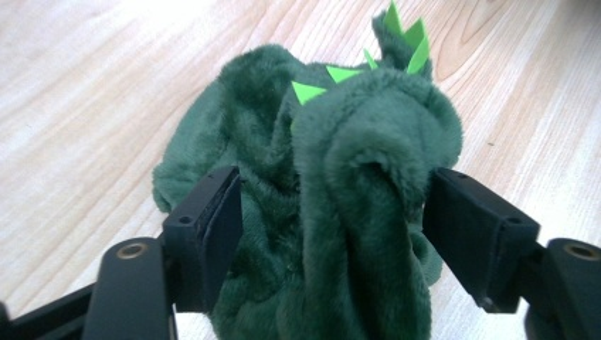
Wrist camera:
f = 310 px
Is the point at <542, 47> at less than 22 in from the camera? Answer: yes
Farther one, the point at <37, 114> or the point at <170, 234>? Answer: point at <37, 114>
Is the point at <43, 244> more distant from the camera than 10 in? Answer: no
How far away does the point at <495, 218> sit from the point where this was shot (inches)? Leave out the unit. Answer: 2.7
